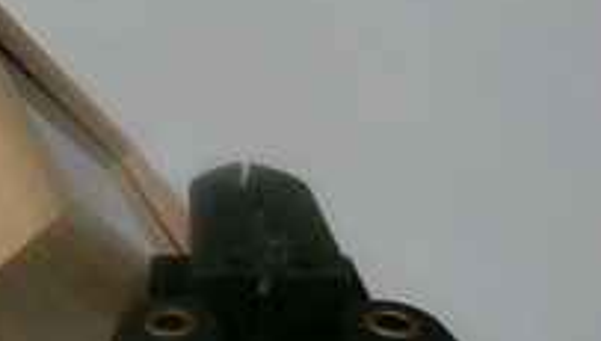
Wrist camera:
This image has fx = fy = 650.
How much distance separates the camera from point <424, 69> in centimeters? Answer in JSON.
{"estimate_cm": 28.4}
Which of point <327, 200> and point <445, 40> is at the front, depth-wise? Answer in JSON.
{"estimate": "point <327, 200>"}
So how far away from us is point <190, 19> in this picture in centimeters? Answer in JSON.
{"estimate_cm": 30.9}
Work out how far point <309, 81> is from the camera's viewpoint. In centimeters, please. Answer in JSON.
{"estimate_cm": 27.7}
